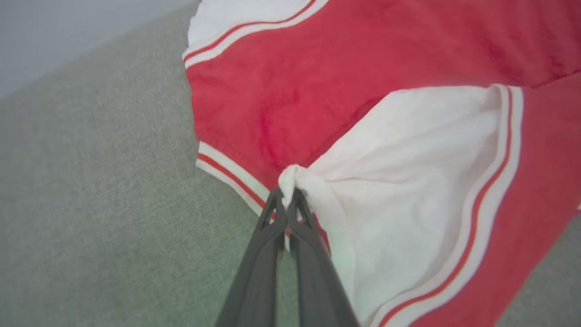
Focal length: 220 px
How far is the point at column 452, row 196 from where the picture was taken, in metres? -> The point at column 452, row 196 sits about 0.136 m away.
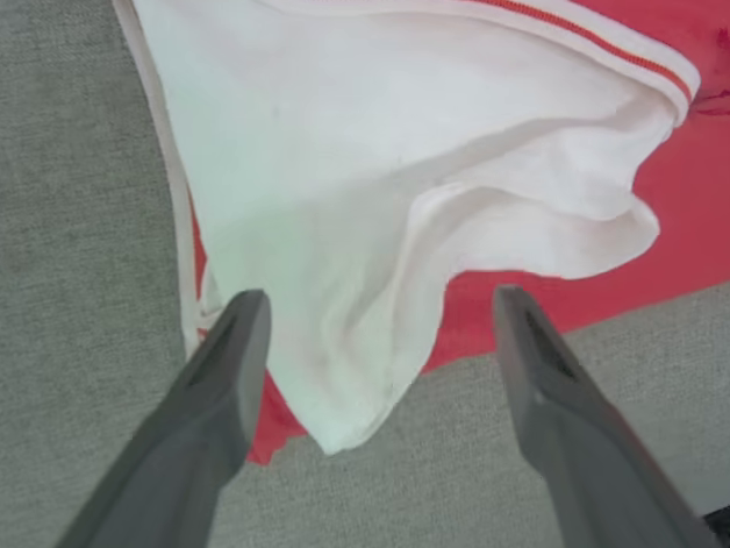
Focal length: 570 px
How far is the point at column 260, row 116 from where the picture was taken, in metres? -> The point at column 260, row 116 sits about 0.159 m away.
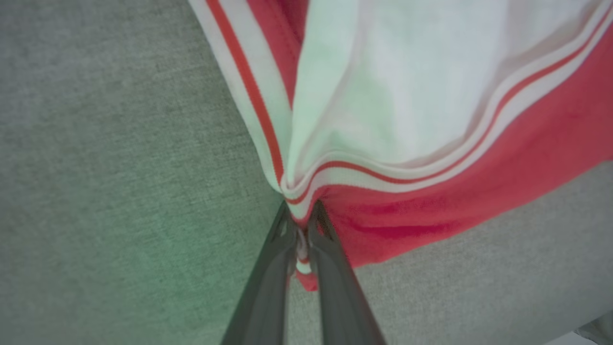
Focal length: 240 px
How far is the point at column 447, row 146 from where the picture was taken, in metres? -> The point at column 447, row 146 sits about 0.097 m away.
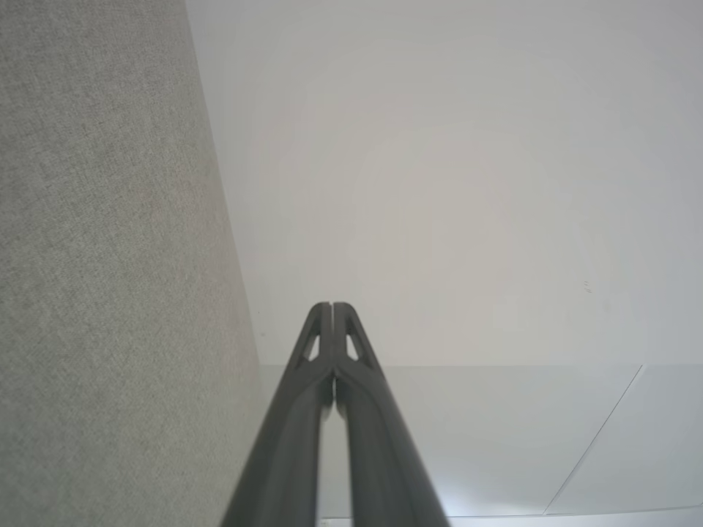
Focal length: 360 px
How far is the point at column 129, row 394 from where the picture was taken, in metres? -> The point at column 129, row 394 sits about 0.207 m away.
